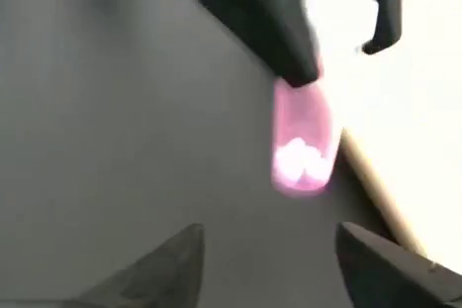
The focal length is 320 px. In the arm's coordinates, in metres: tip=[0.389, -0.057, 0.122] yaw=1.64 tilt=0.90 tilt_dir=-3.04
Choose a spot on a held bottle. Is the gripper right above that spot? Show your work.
Held bottle: pixel (301, 144)
Spot straight below the gripper: (263, 303)
Gap right in the picture ≈ 0.012 m
Gap up in the picture ≈ 0.026 m
Picture right, in the arm's axes = (cos(yaw), sin(yaw)) = (cos(1.64), sin(1.64)) = (-0.069, 0.998)
Picture up, in the arm's axes = (-sin(yaw), cos(yaw)) = (-0.998, -0.069)
Move = gap right × picture right + gap up × picture up = 0.012 × (-0.069, 0.998) + 0.026 × (-0.998, -0.069) = (-0.027, 0.010) m
New position = tip + move = (0.389, -0.057) + (-0.027, 0.010) = (0.362, -0.047) m
Length of the move = √((-0.027)² + 0.010²) = 0.029 m
Lined up (within 0.02 m)? 0.029 ≥ 0.02, so no
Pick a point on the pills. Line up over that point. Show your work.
Pills: pixel (301, 169)
Spot straight below the gripper: (263, 303)
Gap right in the picture ≈ 0.013 m
Gap up in the picture ≈ 0.022 m
Picture right, in the arm's axes = (cos(yaw), sin(yaw)) = (cos(1.64), sin(1.64)) = (-0.069, 0.998)
Picture up, in the arm's axes = (-sin(yaw), cos(yaw)) = (-0.998, -0.069)
Move = gap right × picture right + gap up × picture up = 0.013 × (-0.069, 0.998) + 0.022 × (-0.998, -0.069) = (-0.023, 0.011) m
New position = tip + move = (0.389, -0.057) + (-0.023, 0.011) = (0.366, -0.046) m
Length of the move = √((-0.023)² + 0.011²) = 0.025 m
Lined up already (within 0.02 m)? 0.025 ≥ 0.02, so no
